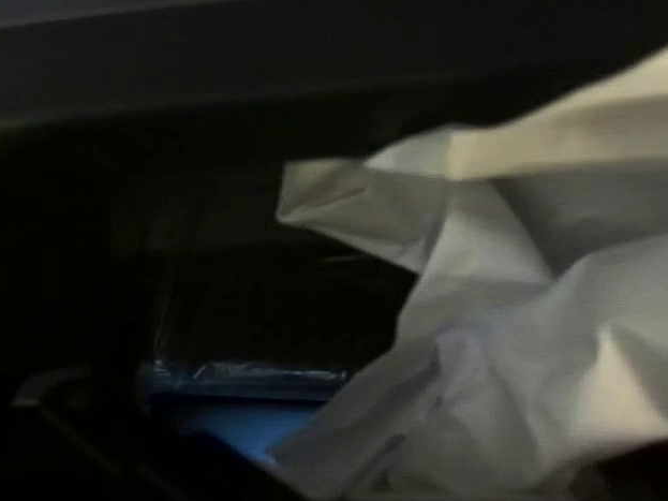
Q: which is deeper the surface at [279, 13] or the surface at [154, 267]
A: the surface at [154, 267]
Q: which is deeper the surface at [182, 53] or the surface at [346, 335]
A: the surface at [346, 335]
Q: which is deeper the surface at [372, 304] or the surface at [398, 3]
A: the surface at [372, 304]
Q: How far apart, point to point, are the surface at [279, 13] and the surface at [182, 53]?
A: 0.5 inches
Q: depth from camera for the surface at [288, 121]
A: 4.0 inches
Q: Give an estimate of the distance between the surface at [346, 335] and the surface at [288, 121].
A: 15.5 inches
Q: Straight-line distance, the surface at [372, 304] to the surface at [154, 267]?
A: 5.8 inches
